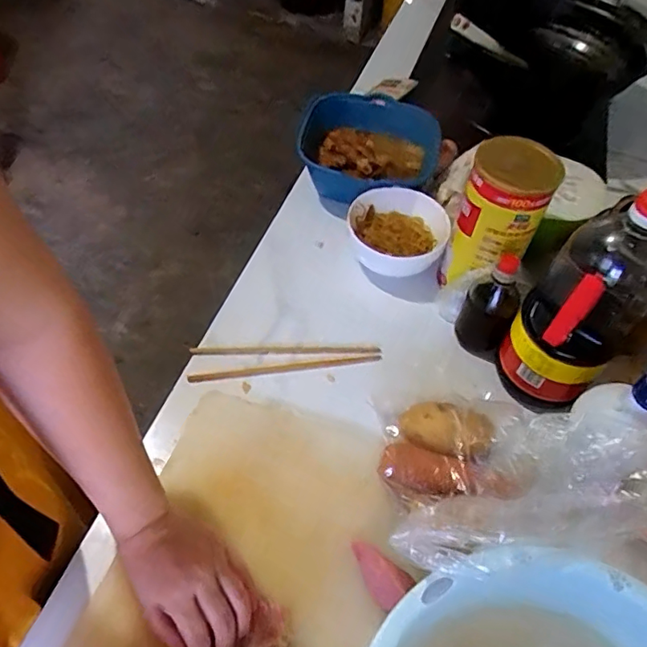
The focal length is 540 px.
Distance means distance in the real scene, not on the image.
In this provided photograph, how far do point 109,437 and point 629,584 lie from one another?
43.4cm

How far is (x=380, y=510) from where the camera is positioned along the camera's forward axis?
540mm

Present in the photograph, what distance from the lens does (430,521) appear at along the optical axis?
0.414 meters

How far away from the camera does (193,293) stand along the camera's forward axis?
1551 mm

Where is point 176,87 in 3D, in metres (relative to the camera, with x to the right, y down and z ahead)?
(-0.601, -0.965, 2.271)

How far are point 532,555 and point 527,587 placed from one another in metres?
0.040

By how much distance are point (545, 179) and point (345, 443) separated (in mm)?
366

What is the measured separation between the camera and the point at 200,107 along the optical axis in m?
2.224

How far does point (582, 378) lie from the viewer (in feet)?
1.894

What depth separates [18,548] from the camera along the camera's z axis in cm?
44.6

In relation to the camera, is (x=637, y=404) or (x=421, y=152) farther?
(x=421, y=152)

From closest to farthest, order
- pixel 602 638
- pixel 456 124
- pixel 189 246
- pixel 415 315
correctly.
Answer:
1. pixel 602 638
2. pixel 415 315
3. pixel 456 124
4. pixel 189 246

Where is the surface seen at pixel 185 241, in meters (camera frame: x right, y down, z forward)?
(-0.434, -0.258, 1.727)

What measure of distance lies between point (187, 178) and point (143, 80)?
0.581 m

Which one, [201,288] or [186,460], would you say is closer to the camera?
[186,460]

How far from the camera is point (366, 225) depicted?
30.77 inches

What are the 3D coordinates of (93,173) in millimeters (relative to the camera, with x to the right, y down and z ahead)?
(-824, -534, 1983)

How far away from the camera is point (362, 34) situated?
7.223 ft

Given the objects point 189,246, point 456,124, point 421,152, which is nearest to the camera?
point 421,152

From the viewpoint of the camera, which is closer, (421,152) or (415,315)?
(415,315)

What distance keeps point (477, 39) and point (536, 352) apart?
1.725 ft

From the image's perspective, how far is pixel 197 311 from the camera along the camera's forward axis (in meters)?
1.531

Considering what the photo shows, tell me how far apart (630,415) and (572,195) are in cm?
40.7
